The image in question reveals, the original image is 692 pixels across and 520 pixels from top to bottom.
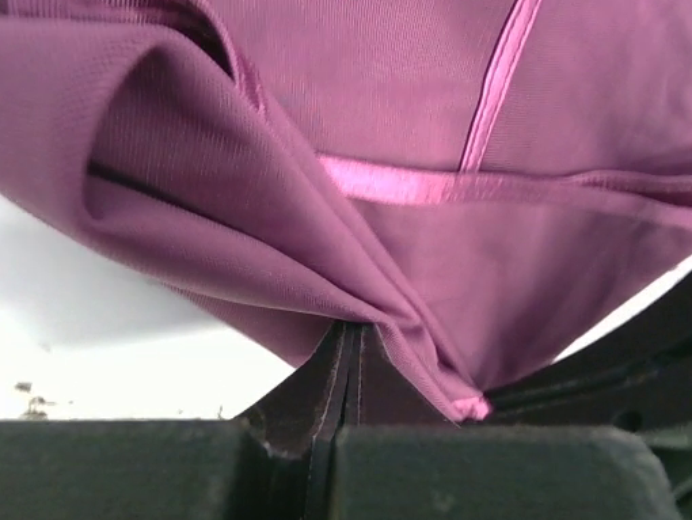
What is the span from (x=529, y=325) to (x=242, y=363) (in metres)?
0.121

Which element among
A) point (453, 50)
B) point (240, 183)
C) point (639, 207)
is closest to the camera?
point (240, 183)

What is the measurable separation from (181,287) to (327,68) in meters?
0.058

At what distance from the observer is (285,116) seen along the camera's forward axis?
4.69 inches

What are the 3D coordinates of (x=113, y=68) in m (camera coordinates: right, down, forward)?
(-0.035, -0.029, 0.082)

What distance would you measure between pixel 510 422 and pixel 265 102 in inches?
5.46

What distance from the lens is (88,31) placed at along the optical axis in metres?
0.083

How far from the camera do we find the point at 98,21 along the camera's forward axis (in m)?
0.091

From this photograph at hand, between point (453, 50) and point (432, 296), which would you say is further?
point (432, 296)

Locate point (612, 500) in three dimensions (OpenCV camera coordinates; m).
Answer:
(0.015, 0.014, 0.029)

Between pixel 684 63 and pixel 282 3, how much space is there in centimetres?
15.6

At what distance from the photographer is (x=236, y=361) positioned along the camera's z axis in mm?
151

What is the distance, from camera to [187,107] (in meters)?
0.098

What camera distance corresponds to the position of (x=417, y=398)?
0.088 m

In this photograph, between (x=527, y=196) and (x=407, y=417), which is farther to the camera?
(x=527, y=196)

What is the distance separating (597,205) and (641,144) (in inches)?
1.15

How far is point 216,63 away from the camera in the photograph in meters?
0.102

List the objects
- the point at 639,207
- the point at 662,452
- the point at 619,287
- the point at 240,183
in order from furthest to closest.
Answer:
the point at 619,287
the point at 639,207
the point at 662,452
the point at 240,183

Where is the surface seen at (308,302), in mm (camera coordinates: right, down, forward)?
(-8, 10, 125)

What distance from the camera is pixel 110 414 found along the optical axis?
14.0 centimetres

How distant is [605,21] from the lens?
0.503ft

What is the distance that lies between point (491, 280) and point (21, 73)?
0.151 meters

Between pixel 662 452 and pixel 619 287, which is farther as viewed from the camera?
pixel 619 287
